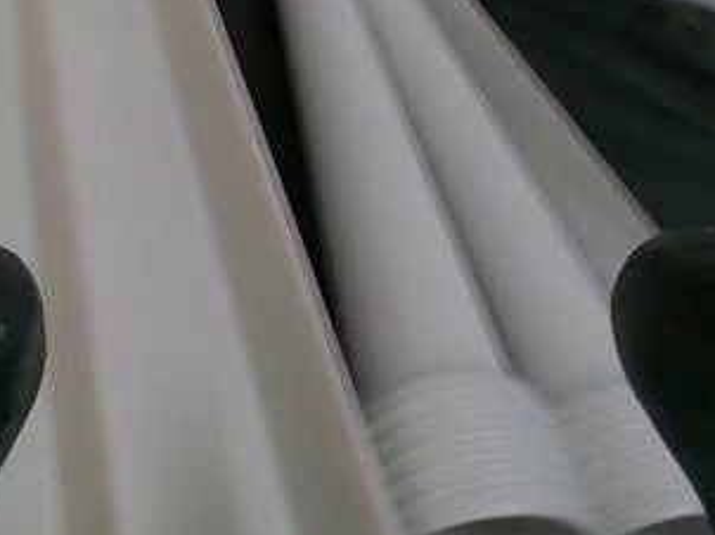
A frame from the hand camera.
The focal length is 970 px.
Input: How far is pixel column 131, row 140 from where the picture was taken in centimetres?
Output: 24.1 centimeters
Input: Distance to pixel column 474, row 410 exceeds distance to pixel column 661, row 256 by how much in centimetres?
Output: 11.5 centimeters
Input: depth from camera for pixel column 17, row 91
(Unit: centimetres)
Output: 24.9 centimeters
